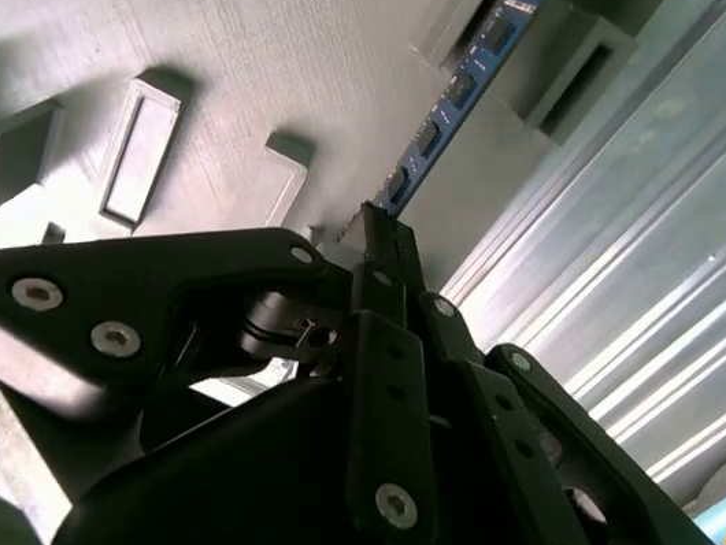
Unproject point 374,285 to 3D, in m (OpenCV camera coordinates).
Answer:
(0.002, 0.003, 0.119)

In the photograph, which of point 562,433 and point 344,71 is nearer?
point 562,433

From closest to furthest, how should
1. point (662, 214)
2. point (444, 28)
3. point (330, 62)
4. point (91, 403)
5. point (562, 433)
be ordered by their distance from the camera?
1. point (91, 403)
2. point (562, 433)
3. point (444, 28)
4. point (330, 62)
5. point (662, 214)

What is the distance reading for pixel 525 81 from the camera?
182mm

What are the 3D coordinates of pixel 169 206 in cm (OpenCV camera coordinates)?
(-7.5, -2.6, 20.8)

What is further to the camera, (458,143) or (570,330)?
(570,330)

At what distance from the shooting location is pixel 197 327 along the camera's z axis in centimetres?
10.2

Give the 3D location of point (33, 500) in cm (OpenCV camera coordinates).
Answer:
(-4.3, 3.0, 6.9)

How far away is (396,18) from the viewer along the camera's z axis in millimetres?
176

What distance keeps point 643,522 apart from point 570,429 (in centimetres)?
2.2

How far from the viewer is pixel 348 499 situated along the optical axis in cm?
6.5

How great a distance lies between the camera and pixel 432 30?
173 millimetres

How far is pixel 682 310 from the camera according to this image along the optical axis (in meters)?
0.24

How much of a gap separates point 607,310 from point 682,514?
151 mm

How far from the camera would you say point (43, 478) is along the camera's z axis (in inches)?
2.58

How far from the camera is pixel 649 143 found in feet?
0.66

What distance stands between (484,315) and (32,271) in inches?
7.64

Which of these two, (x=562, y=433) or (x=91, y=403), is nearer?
(x=91, y=403)

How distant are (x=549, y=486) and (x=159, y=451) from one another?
5.7cm

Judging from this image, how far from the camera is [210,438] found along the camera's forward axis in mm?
71

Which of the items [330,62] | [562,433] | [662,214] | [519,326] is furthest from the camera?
[519,326]

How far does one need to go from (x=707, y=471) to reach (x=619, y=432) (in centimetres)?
5.5

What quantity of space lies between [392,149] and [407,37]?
3.8cm
